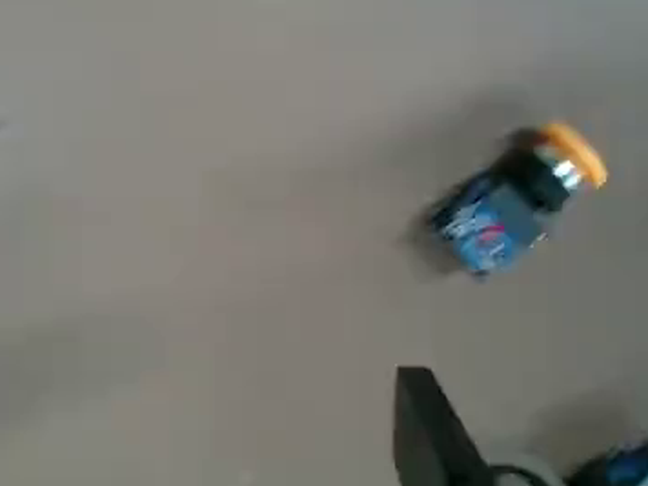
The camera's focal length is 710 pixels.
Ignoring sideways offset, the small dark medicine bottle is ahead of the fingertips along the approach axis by 7.0 inches.
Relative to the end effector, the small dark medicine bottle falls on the right.
